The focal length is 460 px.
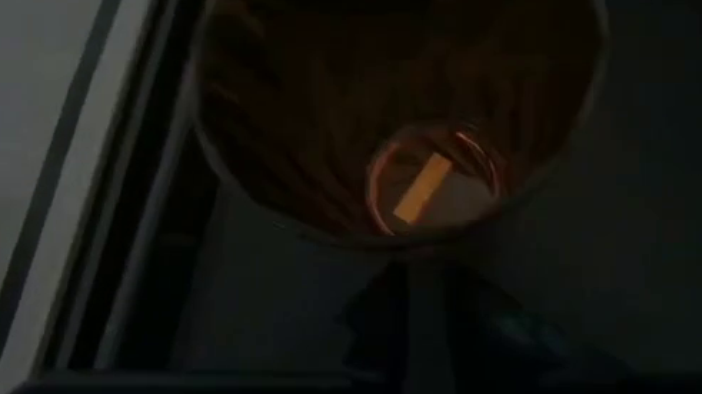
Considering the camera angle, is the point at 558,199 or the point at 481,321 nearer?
the point at 481,321

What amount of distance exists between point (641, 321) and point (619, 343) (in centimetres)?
1.1

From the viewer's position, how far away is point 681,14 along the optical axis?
0.603ft

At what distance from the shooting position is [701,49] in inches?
7.03

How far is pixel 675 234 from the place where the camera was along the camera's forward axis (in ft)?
0.537

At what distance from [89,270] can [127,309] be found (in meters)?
0.027

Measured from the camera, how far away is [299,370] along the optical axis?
0.059 m

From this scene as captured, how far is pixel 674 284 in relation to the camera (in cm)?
15.9

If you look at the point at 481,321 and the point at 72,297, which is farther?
the point at 72,297

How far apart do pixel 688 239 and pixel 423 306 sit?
0.103 meters

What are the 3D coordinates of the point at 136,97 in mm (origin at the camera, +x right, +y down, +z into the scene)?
(-101, -47, 230)

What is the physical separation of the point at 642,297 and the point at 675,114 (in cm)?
7.5

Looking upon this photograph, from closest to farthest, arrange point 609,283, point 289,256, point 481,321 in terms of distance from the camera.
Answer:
1. point 481,321
2. point 609,283
3. point 289,256

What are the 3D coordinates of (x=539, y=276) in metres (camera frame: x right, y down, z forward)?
(0.073, 0.031, 0.172)

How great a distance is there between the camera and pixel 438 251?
0.602 ft

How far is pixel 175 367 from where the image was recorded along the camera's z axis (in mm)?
206

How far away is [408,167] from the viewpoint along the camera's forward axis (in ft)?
0.491

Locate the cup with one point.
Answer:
(402, 89)
